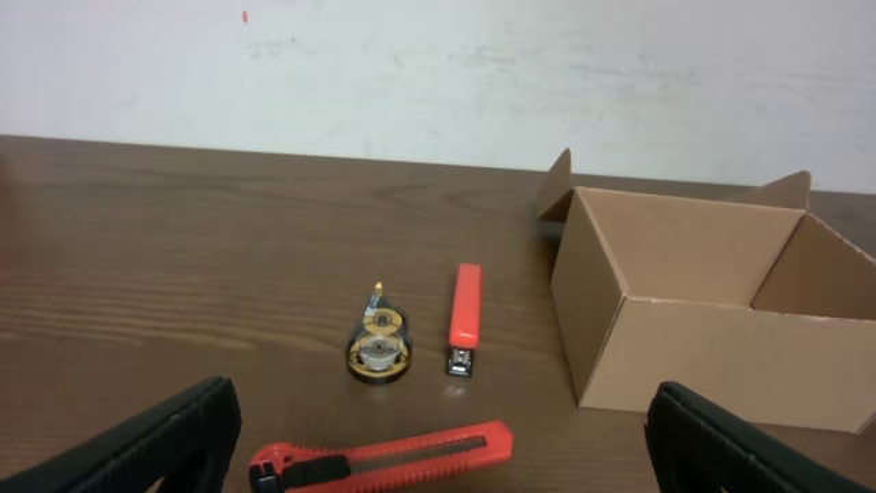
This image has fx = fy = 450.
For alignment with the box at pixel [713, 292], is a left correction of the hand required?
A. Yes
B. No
B.
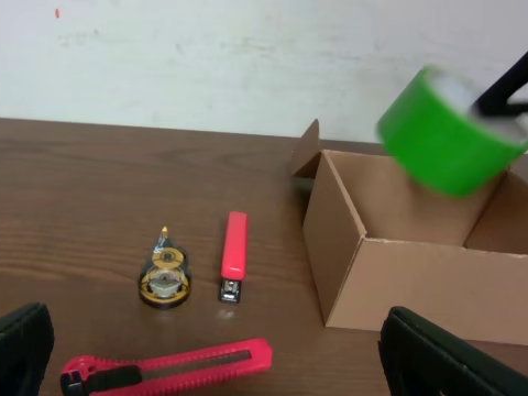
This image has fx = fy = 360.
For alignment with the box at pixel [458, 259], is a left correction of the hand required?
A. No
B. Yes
A.
